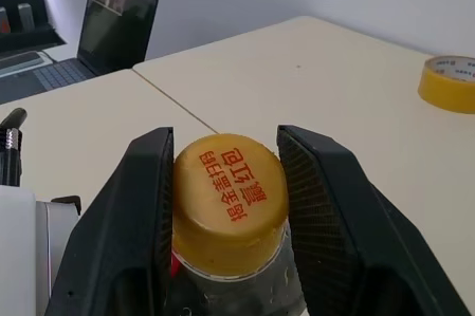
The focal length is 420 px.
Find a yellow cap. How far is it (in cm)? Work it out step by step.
Location: (229, 179)
Opposite edges: (229, 276), (231, 134)
Apparent size = √((231 - 229)² + (276 - 134)²) = 142 px
True size ≈ 3.1 cm
Depth = focal length · true size / apparent size = 420 · 3.1 / 142 = 9.2 cm
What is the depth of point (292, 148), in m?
0.091
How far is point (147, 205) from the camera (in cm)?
6.7
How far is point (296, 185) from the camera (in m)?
0.087
